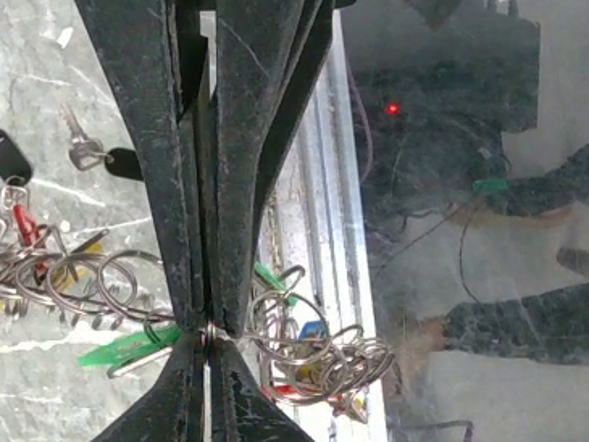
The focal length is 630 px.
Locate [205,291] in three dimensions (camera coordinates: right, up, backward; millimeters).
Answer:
(-19, -15, -130)

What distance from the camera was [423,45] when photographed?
0.58 meters

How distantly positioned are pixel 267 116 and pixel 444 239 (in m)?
0.47

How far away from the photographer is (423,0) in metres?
0.59

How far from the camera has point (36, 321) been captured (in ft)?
1.43

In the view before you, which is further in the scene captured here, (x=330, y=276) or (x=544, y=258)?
(x=544, y=258)

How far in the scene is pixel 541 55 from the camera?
2.039ft

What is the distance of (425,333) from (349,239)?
0.11 meters

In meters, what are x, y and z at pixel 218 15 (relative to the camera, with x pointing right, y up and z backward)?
(-0.012, 0.031, -0.099)

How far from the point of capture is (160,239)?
4.66 inches

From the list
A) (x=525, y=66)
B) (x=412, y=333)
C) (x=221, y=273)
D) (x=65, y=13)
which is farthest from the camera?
(x=525, y=66)

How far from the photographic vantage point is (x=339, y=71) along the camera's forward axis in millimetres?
534

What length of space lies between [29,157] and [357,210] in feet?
0.84

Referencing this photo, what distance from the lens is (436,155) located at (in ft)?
1.85

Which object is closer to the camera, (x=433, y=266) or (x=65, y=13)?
(x=65, y=13)

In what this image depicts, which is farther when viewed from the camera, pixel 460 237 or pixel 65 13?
pixel 460 237

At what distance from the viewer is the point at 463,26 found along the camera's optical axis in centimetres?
59.9

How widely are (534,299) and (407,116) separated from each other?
196 millimetres

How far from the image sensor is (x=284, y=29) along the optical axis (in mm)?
100

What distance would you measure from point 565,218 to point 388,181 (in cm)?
17.6

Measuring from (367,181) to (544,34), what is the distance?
0.782 ft

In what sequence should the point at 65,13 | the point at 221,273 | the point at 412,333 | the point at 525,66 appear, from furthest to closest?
1. the point at 525,66
2. the point at 412,333
3. the point at 65,13
4. the point at 221,273

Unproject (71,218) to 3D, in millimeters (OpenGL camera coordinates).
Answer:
(-164, 2, -452)
